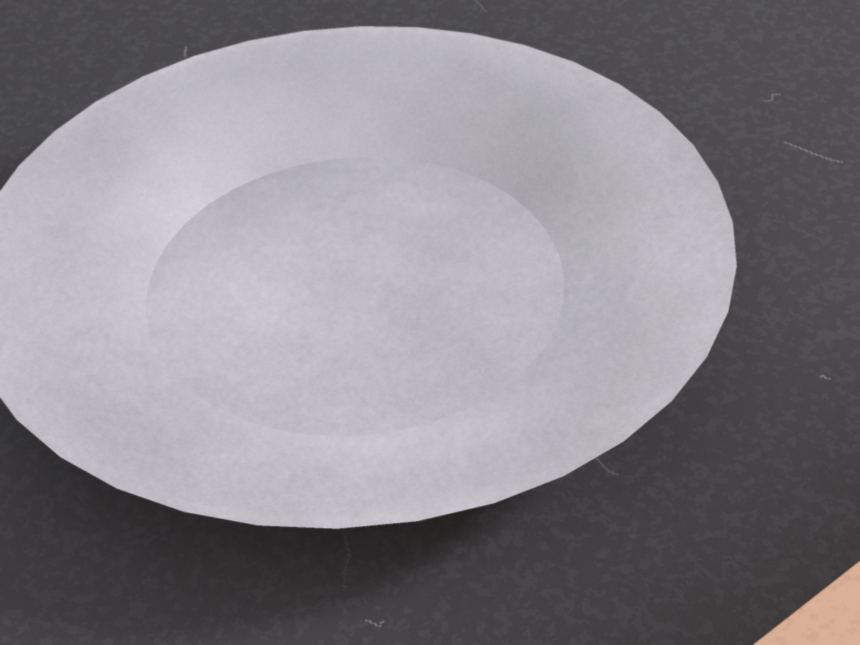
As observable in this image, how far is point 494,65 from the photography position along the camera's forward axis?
402 millimetres

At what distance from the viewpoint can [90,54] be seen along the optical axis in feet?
1.449

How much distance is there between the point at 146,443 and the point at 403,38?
143 mm

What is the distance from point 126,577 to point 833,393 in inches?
5.88

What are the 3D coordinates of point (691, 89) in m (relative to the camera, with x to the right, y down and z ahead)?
(0.068, -0.061, 0.420)

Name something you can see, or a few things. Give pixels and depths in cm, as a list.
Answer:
- plate [356,276]: 36.4 cm

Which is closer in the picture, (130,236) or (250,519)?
(250,519)

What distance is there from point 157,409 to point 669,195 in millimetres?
124

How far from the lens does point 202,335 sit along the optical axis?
0.352m

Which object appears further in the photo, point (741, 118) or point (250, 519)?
point (741, 118)

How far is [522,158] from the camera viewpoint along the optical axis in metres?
0.387

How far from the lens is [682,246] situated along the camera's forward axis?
0.351 metres

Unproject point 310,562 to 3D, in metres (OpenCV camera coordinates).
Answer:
(-0.023, 0.046, 0.309)

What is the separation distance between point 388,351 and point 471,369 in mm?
19

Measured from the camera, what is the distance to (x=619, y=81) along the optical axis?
0.424m

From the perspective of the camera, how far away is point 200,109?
39.7 centimetres

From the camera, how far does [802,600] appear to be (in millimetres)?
299

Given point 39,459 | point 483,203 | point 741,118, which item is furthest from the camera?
point 741,118
